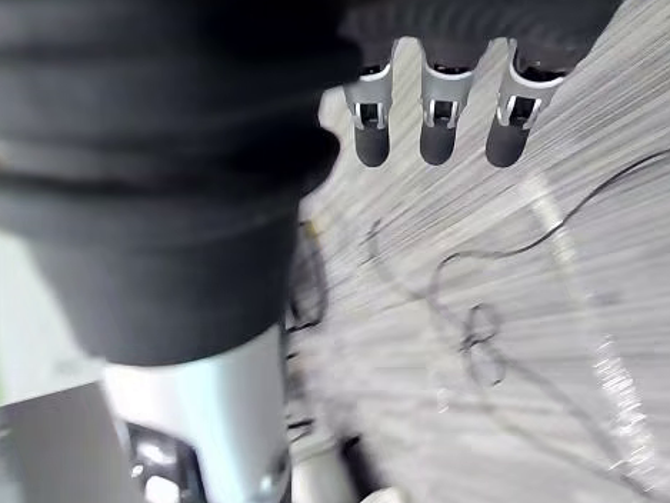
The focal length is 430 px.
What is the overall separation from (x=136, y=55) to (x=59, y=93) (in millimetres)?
11

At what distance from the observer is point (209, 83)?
0.052 metres

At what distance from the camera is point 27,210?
0.064 meters

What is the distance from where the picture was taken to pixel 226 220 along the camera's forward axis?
0.066 metres

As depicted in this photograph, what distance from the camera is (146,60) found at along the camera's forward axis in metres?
0.049

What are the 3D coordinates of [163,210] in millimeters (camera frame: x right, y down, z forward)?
(-24, -6, 62)

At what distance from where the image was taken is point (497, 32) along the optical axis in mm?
75

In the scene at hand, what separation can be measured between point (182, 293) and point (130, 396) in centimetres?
3.9

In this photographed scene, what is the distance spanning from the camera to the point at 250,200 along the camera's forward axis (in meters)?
0.066

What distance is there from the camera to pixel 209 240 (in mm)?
71

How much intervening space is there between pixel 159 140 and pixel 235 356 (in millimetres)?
64

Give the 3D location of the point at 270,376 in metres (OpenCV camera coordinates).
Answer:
(-0.017, 0.034, 0.120)

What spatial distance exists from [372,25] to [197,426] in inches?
3.96

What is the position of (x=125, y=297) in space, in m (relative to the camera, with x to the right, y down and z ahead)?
(-0.041, 0.009, 0.088)

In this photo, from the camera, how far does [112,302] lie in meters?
0.089

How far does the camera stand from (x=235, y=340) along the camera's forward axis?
10.4 centimetres
